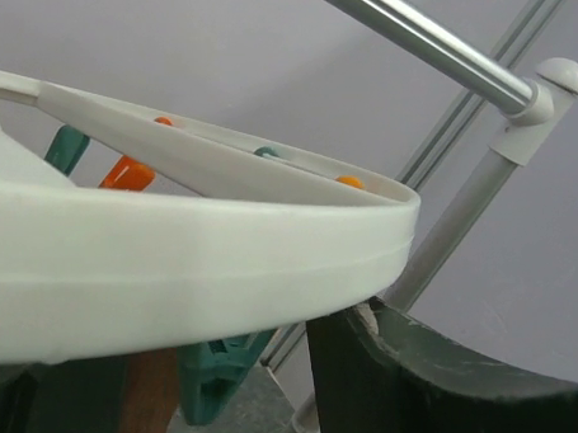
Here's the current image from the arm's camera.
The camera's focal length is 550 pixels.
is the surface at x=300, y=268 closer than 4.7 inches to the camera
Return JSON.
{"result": true}
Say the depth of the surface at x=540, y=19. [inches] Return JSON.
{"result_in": 30.9}
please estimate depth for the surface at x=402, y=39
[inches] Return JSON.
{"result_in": 10.6}
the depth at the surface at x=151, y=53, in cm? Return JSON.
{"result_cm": 53.7}
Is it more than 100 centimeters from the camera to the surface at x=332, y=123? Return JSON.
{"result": false}
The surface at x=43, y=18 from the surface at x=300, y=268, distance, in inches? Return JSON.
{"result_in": 18.5}
